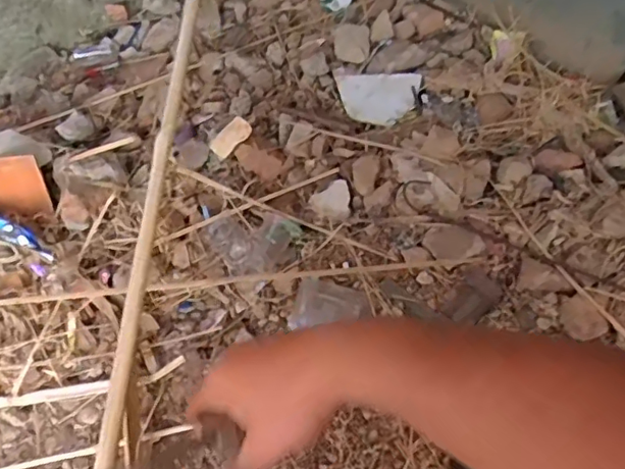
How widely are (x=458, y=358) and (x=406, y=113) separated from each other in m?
0.823

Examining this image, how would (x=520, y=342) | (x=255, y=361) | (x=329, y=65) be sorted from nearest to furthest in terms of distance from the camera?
(x=520, y=342) < (x=255, y=361) < (x=329, y=65)

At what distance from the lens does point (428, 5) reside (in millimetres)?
1244

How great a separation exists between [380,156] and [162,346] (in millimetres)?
474

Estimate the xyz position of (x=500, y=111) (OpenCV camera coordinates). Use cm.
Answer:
(35.3, -23.1, 107.2)

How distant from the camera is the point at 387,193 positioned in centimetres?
97.3

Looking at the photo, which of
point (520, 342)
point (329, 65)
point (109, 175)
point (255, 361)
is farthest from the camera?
point (329, 65)

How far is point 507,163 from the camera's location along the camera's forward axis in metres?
0.953

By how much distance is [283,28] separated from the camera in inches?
48.02

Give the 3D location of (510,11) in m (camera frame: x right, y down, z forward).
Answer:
(0.391, -0.440, 1.127)

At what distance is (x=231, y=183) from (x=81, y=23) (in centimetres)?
56.6

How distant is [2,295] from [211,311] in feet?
1.084

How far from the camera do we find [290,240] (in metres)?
0.947

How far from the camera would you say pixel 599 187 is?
34.94 inches

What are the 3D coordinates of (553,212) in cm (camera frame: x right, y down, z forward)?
(37.4, -3.4, 88.4)

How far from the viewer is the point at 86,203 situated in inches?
36.95

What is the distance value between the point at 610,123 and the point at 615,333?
1.307 ft

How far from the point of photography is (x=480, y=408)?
1.020ft

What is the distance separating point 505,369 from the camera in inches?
11.87

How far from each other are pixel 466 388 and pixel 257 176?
0.758 meters

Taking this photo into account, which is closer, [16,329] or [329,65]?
[16,329]

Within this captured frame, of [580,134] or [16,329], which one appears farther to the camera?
[580,134]

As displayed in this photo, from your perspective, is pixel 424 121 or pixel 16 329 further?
pixel 424 121
